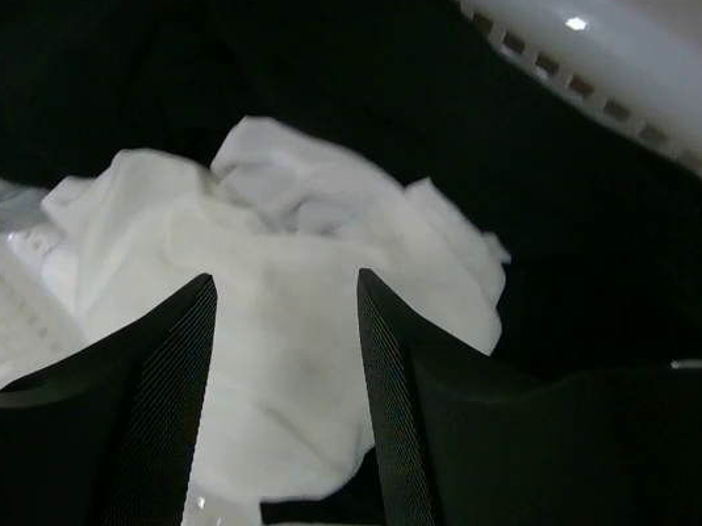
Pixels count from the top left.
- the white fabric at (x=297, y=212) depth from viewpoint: 17.6 cm.
